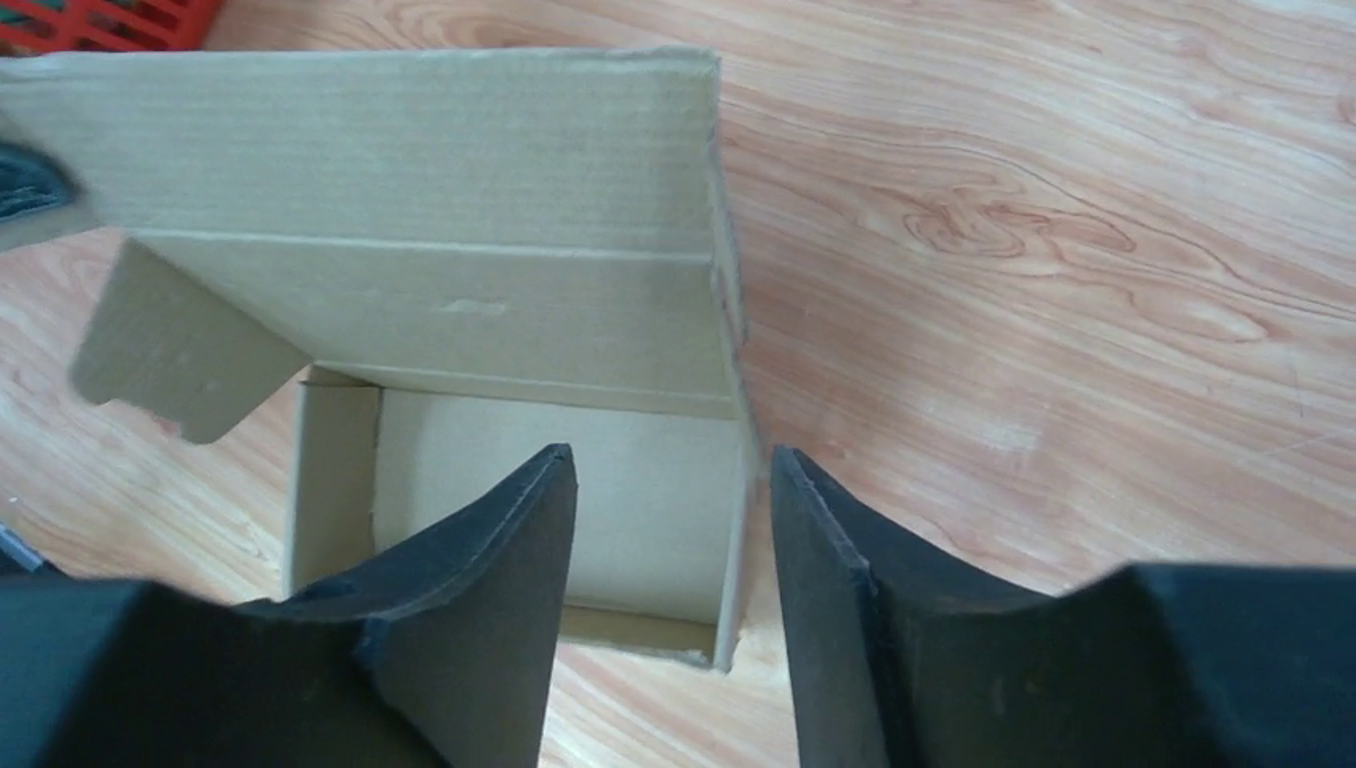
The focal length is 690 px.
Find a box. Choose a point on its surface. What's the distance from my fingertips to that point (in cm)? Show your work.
Where the fingertips would meet: at (643, 463), depth ≈ 14.9 cm
Box: at (426, 223), depth ≈ 17.0 cm
Ahead = object depth - fingertip depth = 17.0 - 14.9 = 2.1 cm
Right of the fingertips ≈ -5.5 cm
Down from the fingertips ≈ -5.7 cm
Straight-line distance = sqrt(ahead^2 + right^2 + down^2) = sqrt(2.1^2 + (-5.5)^2 + (-5.7)^2) = 8.2 cm
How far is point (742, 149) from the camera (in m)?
0.296
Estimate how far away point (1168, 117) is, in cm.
24.9
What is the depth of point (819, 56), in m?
0.288
